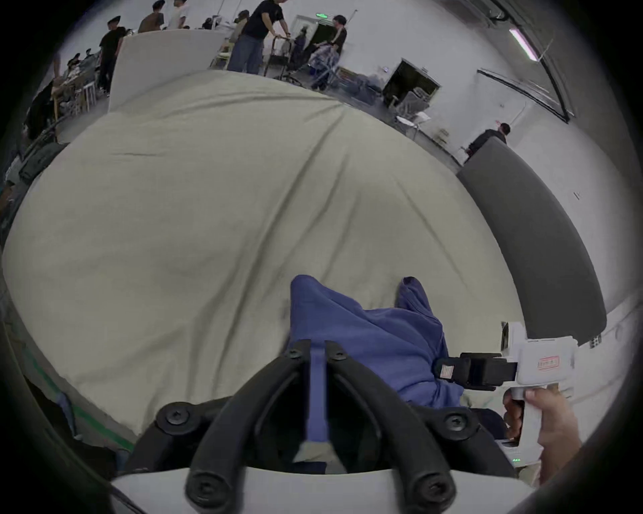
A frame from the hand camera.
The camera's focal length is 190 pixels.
Which has the larger depth value, the spot at (388,247) or the spot at (460,281)?
Answer: the spot at (460,281)
Estimate depth: the spot at (187,399). Report lengths in m.
Answer: 0.120 metres
How far do you reckon the spot at (245,344) is from the spot at (379,97), in m?
Answer: 6.364 metres
Say which is more distant from the camera: the spot at (237,327) or the spot at (271,247).
Answer: the spot at (271,247)
please estimate depth for the spot at (379,97)
Report lengths in m.
Answer: 4.044 metres
How far off is the spot at (388,247) from the spot at (187,399), in m?
Answer: 0.372 metres
In this image, is the spot at (245,344) over 0.35 metres away from the camera? Write 1 for yes and 0 for no.
Answer: 0
